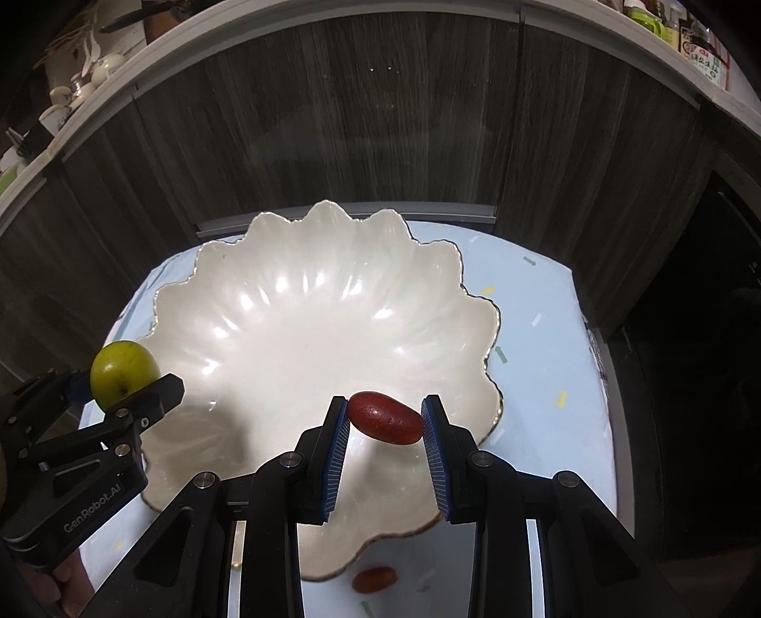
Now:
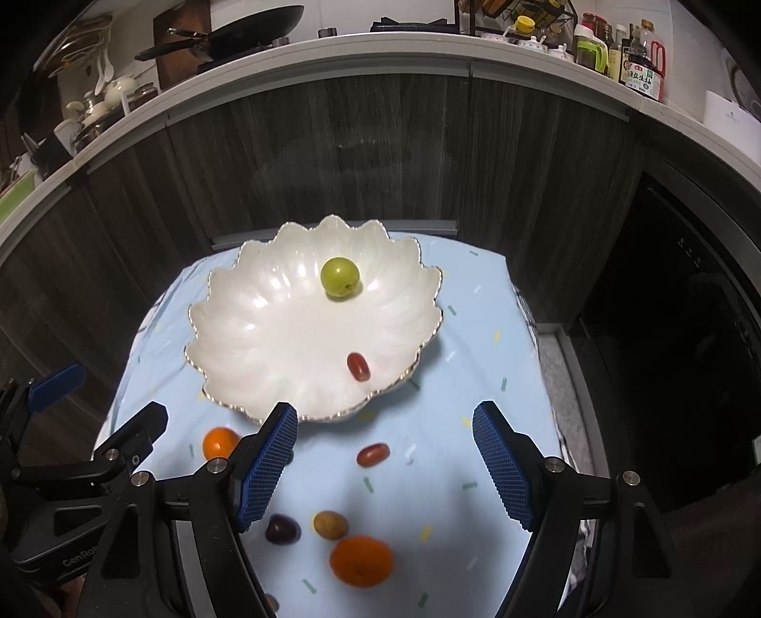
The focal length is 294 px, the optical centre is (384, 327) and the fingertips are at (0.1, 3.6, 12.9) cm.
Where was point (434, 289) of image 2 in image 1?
[483, 337]
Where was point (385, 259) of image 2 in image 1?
[403, 274]
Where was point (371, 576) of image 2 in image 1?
out of view
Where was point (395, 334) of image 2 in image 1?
[414, 396]
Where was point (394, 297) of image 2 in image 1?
[415, 335]
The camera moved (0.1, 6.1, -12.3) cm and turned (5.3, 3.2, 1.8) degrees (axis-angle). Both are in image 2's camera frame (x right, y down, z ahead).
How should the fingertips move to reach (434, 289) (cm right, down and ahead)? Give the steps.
Match in image 1: (483, 337)
Lens distortion: small
With the camera's turn undone = (483, 337) rotated by (-5.3, -3.2, -1.8) degrees = (466, 361)
Disparity in y = 361 − 289 = 72 px
Pixels from centre = 361 − 327 = 34 px
Depth = (focal length × move down − pixels from centre × move ahead) / disparity = (294 × 6.1 − 34 × (-12.3)) / 72 = (1793.4 − (-418.2)) / 72 = 2211.6 / 72 = 30.7 cm
Right of the camera = (x − centre x) × depth / focal length = (434 − 384) × 30.7 / 294 = 5.2 cm
Down from the camera = (y − centre y) × depth / focal length = (289 − 327) × 30.7 / 294 = -4.0 cm
Offset = (right, down, depth) − fingertips = (5.2, -4.0, 30.7) − (0.1, 3.6, 12.9) = (5.1, -7.6, 17.8) cm
Would the fingertips close on that exact spot? no
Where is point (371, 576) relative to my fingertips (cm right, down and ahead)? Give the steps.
Match in image 1: out of view, so can't triangulate
Estimated depth ≈ 15.5 cm
Right of the camera ≈ -0.9 cm
Down from the camera ≈ 18.0 cm
Offset = (right, down, depth) − fingertips = (-0.9, 18.0, 15.5) − (0.1, 3.6, 12.9) = (-1.0, 14.4, 2.6) cm
Would the fingertips close on that exact spot? no
